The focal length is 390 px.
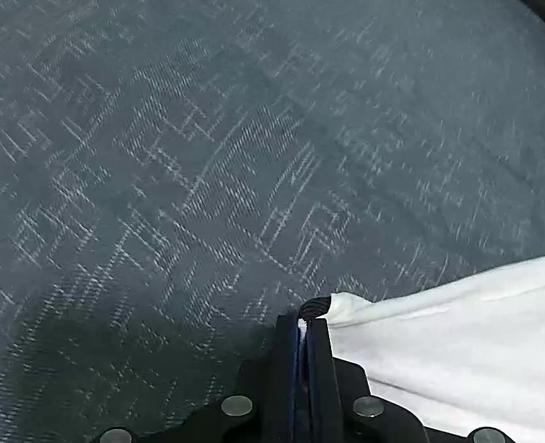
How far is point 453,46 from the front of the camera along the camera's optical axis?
11.24 inches

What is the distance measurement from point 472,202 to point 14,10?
0.882 feet

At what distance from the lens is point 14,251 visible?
0.108 m

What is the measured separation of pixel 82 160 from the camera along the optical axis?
131 mm

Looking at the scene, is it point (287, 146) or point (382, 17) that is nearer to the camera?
point (287, 146)

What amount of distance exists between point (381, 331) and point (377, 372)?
0.013 m

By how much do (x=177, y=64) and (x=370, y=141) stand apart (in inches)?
4.00

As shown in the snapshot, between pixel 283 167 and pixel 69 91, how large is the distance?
97 millimetres

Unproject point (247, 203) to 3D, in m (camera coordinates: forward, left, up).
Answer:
(0.150, 0.009, 0.007)

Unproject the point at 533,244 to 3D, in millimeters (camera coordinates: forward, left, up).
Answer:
(204, -161, -14)

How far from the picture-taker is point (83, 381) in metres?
0.100

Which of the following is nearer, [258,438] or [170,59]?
[258,438]

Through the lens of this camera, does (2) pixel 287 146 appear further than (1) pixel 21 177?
Yes

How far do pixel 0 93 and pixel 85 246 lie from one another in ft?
0.264

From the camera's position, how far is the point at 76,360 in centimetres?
10.2

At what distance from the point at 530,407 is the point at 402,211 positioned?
106mm

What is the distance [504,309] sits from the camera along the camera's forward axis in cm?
13.6

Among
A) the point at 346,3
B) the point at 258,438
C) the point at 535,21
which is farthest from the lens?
the point at 535,21

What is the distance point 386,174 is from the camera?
0.605ft

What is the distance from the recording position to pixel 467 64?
27.8 cm

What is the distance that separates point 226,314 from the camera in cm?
12.7

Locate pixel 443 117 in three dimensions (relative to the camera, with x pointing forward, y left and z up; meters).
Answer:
(0.227, -0.108, 0.067)

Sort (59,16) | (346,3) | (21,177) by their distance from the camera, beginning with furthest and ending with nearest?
1. (346,3)
2. (59,16)
3. (21,177)
